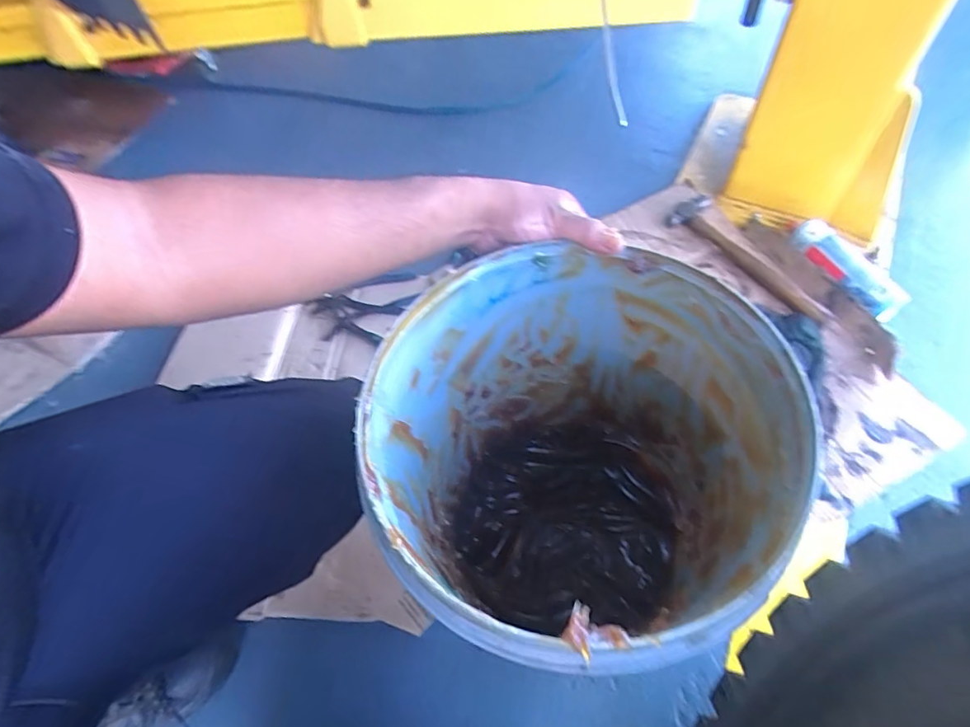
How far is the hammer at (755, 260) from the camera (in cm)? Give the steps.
Edge pixels: (673, 207), (833, 318)
Real size parallel to the image plane: about 34.4 cm
Size in pixels = sqrt((833 - 673)^2 + (318 - 207)^2) = 195 px
Focal length: about 490 px
Depth = focal length * real size / size in pixels = 490 * 34.4 / 195 = 86.4 cm
